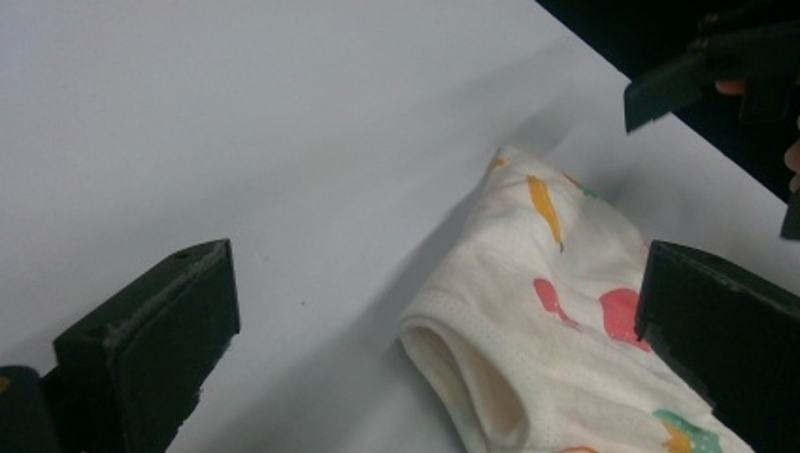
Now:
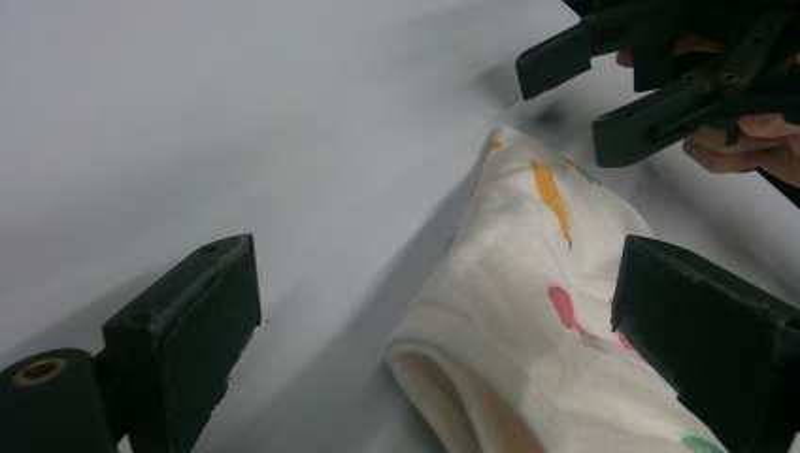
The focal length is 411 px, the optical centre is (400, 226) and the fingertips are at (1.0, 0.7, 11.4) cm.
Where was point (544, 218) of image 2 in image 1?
[535, 223]
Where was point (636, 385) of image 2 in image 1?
[608, 361]
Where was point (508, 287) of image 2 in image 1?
[498, 277]
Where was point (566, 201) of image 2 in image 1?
[559, 210]
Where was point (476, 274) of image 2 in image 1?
[472, 266]
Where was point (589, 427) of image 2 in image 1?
[563, 389]
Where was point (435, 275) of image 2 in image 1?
[441, 266]
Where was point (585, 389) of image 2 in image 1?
[562, 361]
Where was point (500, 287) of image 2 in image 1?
[492, 277]
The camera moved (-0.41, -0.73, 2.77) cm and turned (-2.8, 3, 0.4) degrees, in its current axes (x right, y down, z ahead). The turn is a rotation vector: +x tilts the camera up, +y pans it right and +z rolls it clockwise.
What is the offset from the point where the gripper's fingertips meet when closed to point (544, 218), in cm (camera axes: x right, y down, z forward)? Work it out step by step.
Match in image 1: (535, 223)
Lens distortion: small
Without the rotation = (535, 223) rotated by (2.8, -3, -0.4) degrees = (512, 202)
Disparity in x = 512 - 544 = -32 px
Pixels from centre = 512 - 400 = 112 px
Depth = (focal length * move right - pixels from centre * move ahead) / disparity = (411 * (-0.41) - 112 * 2.77) / (-32) = (-168.51 - 310.24) / (-32) = -478.75 / (-32) = 15.0 cm
Right of the camera = (x - centre x) * depth / focal length = (544 - 400) * 15.0 / 411 = 5.3 cm
Down from the camera = (y - centre y) * depth / focal length = (218 - 226) * 15.0 / 411 = -0.3 cm
From the fingertips = (right, down, depth) - fingertips = (5.3, -0.3, 15.0) - (1.0, 0.7, 11.4) = (4.3, -1.0, 3.6) cm
Between the fingers? no
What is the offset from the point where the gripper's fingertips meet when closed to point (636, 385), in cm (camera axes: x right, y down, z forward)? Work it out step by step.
Match in image 1: (608, 361)
Lens distortion: small
Without the rotation = (608, 361) rotated by (2.8, -3, -0.4) degrees = (580, 335)
Disparity in x = 580 - 636 = -56 px
Pixels from centre = 580 - 400 = 180 px
Depth = (focal length * move right - pixels from centre * move ahead) / disparity = (411 * (-0.41) - 180 * 2.77) / (-56) = (-168.51 - 498.6) / (-56) = -667.11 / (-56) = 11.9 cm
Right of the camera = (x - centre x) * depth / focal length = (636 - 400) * 11.9 / 411 = 6.8 cm
Down from the camera = (y - centre y) * depth / focal length = (385 - 226) * 11.9 / 411 = 4.6 cm
From the fingertips = (right, down, depth) - fingertips = (6.8, 4.6, 11.9) - (1.0, 0.7, 11.4) = (5.8, 3.9, 0.5) cm
Between the fingers? no
